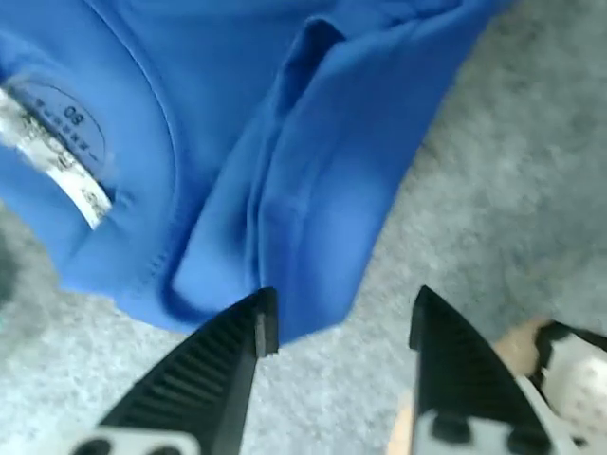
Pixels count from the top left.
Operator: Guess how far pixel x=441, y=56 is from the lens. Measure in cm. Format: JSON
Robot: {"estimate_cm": 13.3}
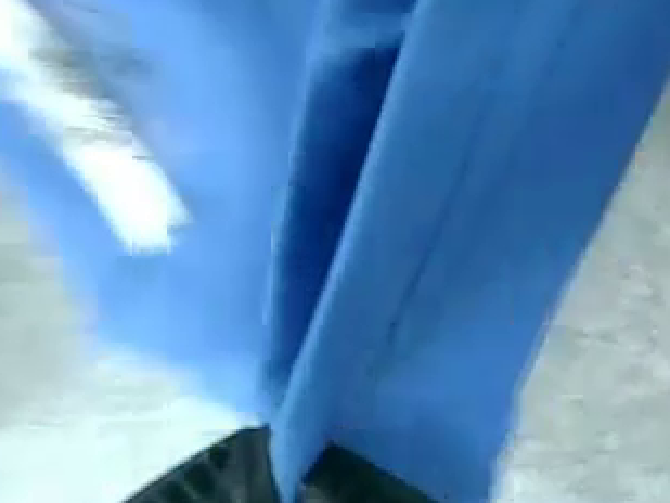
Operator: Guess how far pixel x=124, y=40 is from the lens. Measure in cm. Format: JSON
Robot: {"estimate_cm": 18.8}
